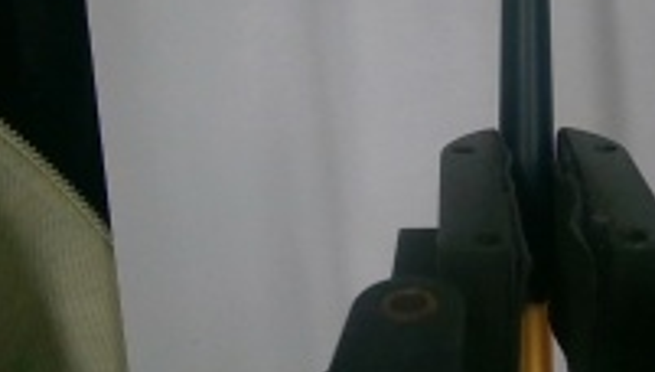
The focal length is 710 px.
From the camera, how far is point 386,181 (centimetres)? Somewhere near 20.7 cm.
Give me the depth of point 562,226. Use centimetres. About 8.2 cm from the camera.
How much more distant than point 532,344 is point 135,308 (centimetres)? Roughly 13.4 cm.
I need to know which is nearer the camera, point 562,34 or point 402,292. Point 402,292, I think.
Determine the distance from point 386,181 to point 562,226. Use centimetres. It comes to 12.5 cm.
How far away does point 588,164 sit from the point where this was shot (centimetres)? It's 8.4 cm away.
